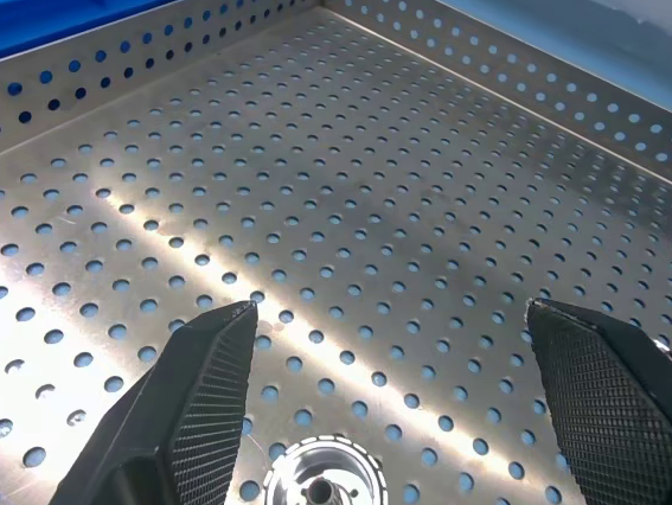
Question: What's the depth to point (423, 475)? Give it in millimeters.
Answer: 180 mm.

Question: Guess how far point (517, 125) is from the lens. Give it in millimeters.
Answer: Looks like 375 mm.

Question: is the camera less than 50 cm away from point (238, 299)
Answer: Yes

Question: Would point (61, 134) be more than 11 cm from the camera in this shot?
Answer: Yes

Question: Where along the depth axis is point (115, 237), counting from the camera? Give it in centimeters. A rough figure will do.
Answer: Somewhere near 22 cm.

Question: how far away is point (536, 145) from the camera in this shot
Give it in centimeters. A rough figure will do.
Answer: Approximately 36 cm.

